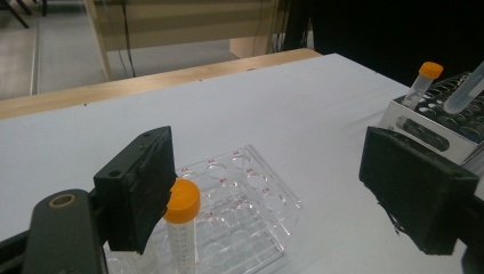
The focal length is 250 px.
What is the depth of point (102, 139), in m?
0.328
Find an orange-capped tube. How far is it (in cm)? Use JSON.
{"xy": [184, 203], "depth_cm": 12.3}
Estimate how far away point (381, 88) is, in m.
0.523
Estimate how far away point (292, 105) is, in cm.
43.8
